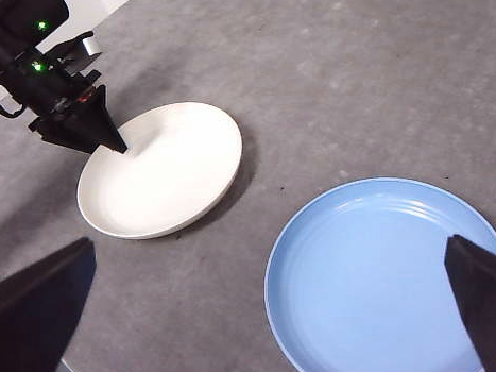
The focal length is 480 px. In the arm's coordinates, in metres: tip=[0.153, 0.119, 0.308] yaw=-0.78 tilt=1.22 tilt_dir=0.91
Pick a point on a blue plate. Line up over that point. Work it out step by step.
Blue plate: at (378, 287)
Going straight down, the gripper lands: below the picture
Offset right in the picture ≈ 0.010 m
Offset up in the picture ≈ 0.145 m
Picture right, in the arm's axes = (cos(yaw), sin(yaw)) = (cos(-0.78), sin(-0.78)) = (0.711, -0.703)
Picture up, in the arm's axes = (-sin(yaw), cos(yaw)) = (0.703, 0.711)
Move = offset right × picture right + offset up × picture up = 0.010 × (0.711, -0.703) + 0.145 × (0.703, 0.711) = (0.109, 0.096) m
Target = tip + move = (0.153, 0.119) + (0.109, 0.096) = (0.262, 0.215) m
Distance to move = √(0.109² + 0.096²) = 0.145 m
Lined up before moving (within 0.02 m)? 0.145 ≥ 0.02, so no
